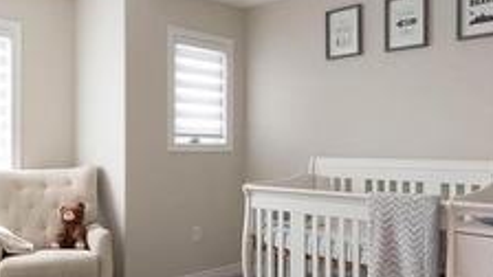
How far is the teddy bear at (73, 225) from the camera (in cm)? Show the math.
Opposite edges: (73, 202), (73, 249)
Actual size ~ 29.8 cm
Size in the image = 249 - 202 = 47 px
Focal length ~ 500 px
Depth = focal length * actual size / size in the image = 500 * 29.8 / 47 = 317.0 cm
